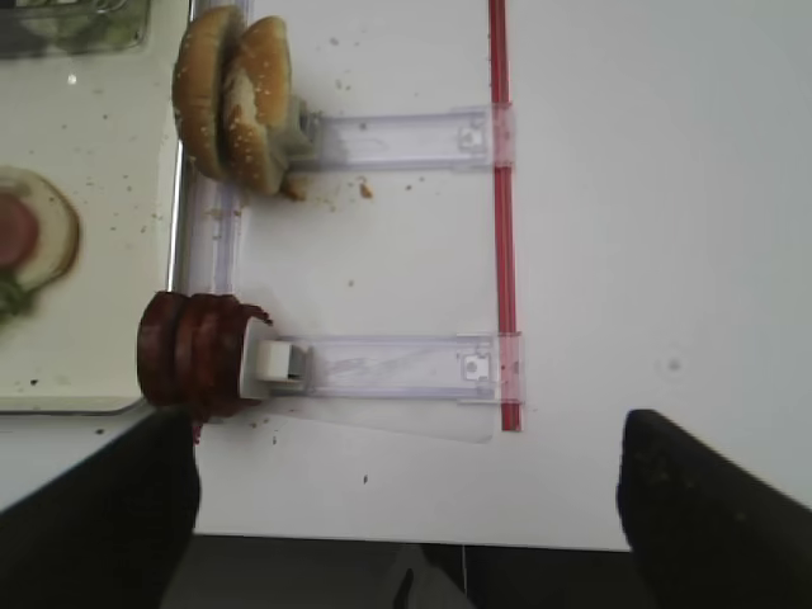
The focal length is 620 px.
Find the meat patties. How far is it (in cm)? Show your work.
Position in the image: (192, 352)
Opposite edges: (137, 340), (240, 366)
Size in the image = sqrt((240 - 137)**2 + (366 - 340)**2) = 106 px
Physical size ~ 4.6 cm
Depth = focal length * physical size / size in the image = 620 * 4.6 / 106 = 26.9 cm
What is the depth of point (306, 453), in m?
0.336
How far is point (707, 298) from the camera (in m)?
0.331
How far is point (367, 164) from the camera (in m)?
0.368
